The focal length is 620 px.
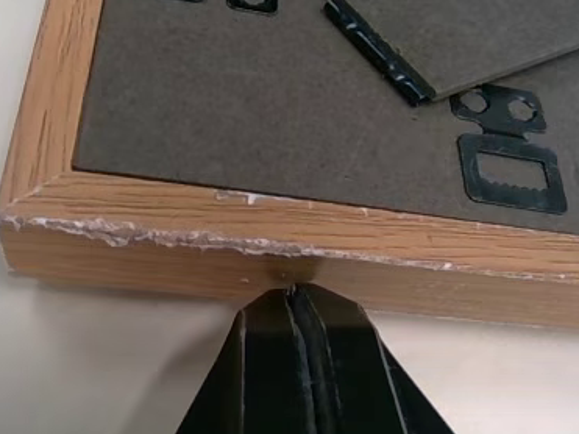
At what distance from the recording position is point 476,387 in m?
0.116

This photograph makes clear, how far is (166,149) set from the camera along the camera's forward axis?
3.63 inches

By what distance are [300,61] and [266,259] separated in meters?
0.041

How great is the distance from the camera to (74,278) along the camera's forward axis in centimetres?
9.1

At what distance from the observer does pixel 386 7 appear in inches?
4.76

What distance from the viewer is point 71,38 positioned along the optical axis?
0.098 meters

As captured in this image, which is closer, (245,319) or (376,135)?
(245,319)

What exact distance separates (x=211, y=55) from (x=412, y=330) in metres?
0.060

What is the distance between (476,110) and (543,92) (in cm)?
1.7

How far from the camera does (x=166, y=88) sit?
0.098m

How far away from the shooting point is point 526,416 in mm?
116

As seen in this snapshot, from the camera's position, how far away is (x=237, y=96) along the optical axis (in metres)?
0.102

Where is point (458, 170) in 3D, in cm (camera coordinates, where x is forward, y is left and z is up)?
(10.6, -2.8, 0.8)

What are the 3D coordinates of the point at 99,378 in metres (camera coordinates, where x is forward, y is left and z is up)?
(0.099, 0.031, -0.027)

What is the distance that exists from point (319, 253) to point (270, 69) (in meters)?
0.037

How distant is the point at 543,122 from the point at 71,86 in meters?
0.084

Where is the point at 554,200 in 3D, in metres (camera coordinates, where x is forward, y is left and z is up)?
(0.108, -0.045, 0.003)

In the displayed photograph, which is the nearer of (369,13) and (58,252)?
(58,252)

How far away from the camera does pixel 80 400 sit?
0.096 metres

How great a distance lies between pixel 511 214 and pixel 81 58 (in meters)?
0.074
